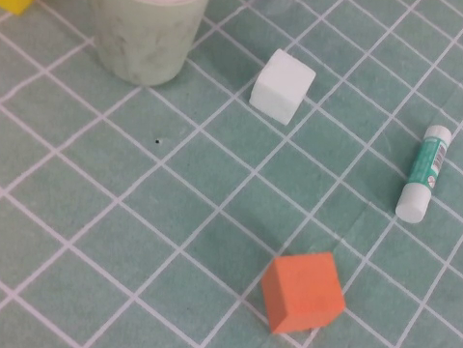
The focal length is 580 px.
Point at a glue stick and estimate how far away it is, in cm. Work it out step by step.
Position in the image: (411, 210)
Edge pixels: (411, 169), (436, 178)
Span in pixels = √((436 - 411)² + (178 - 169)²) = 27 px
True span ≈ 1.9 cm
Depth = focal length · true span / span in pixels = 580 · 1.9 / 27 = 40.8 cm
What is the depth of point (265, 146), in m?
0.417
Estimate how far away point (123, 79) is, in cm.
39.4
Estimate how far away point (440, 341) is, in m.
0.391
